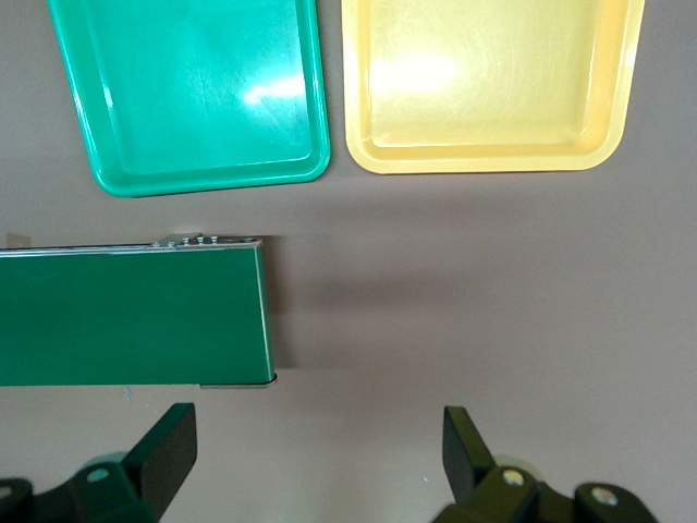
Laying a cloth over one half of the frame, right or left, which half leaves the green tray at (x=199, y=93) covered?

Left.

If a spotlight crossed the photo starting at the left edge, would it light the green tray at (x=199, y=93) before or after lighting the centre?

Before.

